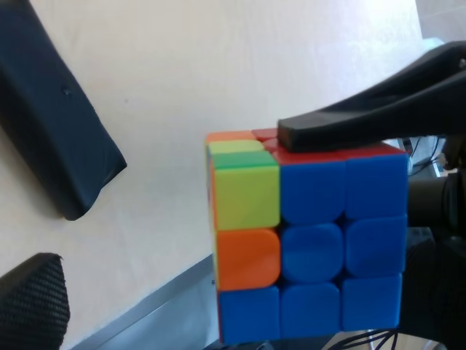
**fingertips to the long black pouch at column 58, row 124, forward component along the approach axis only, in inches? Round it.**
9 in.

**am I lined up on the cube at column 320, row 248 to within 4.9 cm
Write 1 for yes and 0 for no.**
1

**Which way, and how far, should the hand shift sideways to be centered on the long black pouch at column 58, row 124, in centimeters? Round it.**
13 cm left.

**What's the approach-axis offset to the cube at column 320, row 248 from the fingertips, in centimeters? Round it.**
1 cm.

